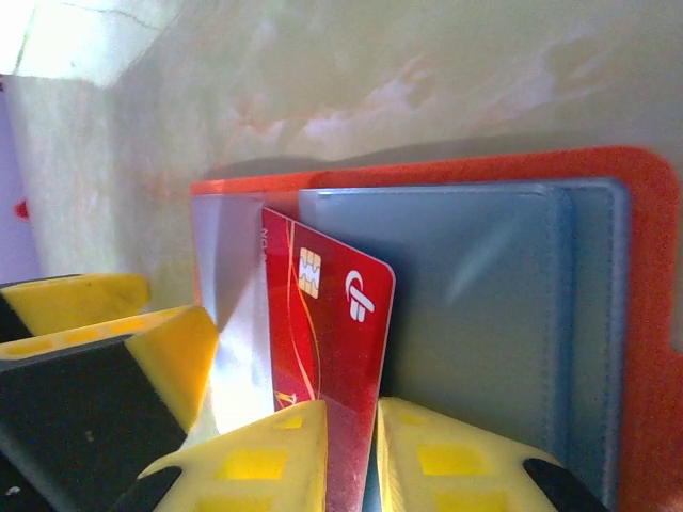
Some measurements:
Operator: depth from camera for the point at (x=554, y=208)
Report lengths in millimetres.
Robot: It's 66mm away.
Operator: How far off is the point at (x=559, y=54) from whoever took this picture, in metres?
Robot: 0.066m from the camera.
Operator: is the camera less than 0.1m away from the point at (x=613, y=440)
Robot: yes
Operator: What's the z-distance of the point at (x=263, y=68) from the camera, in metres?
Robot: The point at (x=263, y=68) sits about 0.121m away.
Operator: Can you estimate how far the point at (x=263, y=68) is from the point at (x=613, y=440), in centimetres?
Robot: They're about 12.2cm apart.
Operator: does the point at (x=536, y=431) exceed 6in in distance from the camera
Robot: no
